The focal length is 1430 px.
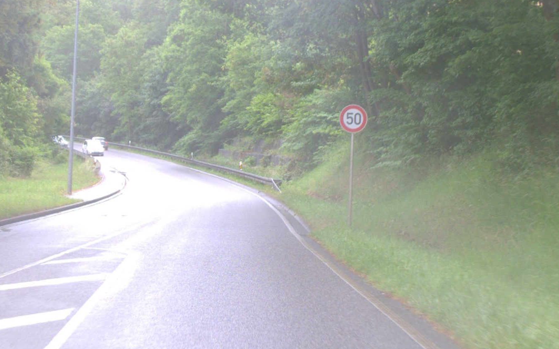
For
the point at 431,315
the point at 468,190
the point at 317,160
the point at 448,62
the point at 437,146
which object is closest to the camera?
the point at 431,315

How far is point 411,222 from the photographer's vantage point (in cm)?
3649

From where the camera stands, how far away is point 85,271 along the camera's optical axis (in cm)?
1901

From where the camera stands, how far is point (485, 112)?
42.3m

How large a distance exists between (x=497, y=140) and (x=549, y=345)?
32.2m

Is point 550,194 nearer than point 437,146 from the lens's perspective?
Yes

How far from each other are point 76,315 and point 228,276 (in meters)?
5.54

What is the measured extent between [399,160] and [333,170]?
46.3ft

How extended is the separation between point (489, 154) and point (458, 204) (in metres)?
7.62

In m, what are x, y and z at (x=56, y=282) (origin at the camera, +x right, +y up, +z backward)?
(-2.71, -1.30, -17.24)

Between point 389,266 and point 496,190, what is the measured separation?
16.4 meters

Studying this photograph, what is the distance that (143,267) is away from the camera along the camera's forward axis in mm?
20198

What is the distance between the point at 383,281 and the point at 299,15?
35672 mm

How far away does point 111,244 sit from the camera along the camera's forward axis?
25.8 meters

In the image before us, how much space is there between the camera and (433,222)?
34691mm

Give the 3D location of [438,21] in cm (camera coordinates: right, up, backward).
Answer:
(493, 471, -4428)

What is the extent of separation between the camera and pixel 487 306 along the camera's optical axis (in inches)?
503

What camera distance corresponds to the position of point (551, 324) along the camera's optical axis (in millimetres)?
11864

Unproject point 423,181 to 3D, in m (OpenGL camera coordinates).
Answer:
(4.66, -0.25, -46.40)

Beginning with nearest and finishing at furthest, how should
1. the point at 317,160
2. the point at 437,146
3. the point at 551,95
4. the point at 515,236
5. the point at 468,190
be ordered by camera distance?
1. the point at 515,236
2. the point at 551,95
3. the point at 468,190
4. the point at 437,146
5. the point at 317,160

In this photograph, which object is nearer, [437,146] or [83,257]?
[83,257]

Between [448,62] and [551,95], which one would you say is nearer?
[551,95]

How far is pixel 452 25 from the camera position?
4307cm
